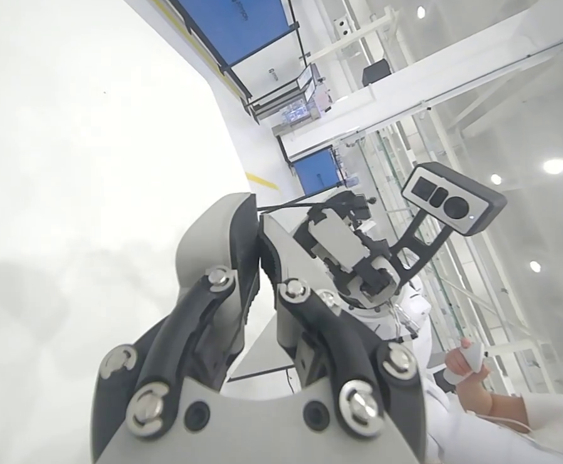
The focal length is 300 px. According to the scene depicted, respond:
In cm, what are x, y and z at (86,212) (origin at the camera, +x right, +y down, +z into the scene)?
(-16.9, -1.7, 22.8)

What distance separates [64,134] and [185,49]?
2781 mm

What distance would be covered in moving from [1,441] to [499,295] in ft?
19.426

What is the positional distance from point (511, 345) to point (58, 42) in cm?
600.9

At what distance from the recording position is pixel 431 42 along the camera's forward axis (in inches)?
157.86

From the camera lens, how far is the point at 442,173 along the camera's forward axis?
237mm

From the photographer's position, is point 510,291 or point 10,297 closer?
point 10,297

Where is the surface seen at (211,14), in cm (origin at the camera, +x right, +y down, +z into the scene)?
(-67.9, -211.5, 255.7)

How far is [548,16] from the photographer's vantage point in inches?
99.00

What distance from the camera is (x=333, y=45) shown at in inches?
168.08

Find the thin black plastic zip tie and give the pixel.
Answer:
(303, 204)

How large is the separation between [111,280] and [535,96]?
456.7cm

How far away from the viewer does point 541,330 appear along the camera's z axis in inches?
173.45

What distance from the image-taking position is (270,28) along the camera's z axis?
2.935 metres

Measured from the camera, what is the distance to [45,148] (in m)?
0.210

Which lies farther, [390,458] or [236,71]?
[236,71]

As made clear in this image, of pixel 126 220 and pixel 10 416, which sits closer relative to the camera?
pixel 10 416

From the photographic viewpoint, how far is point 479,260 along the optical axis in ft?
15.908
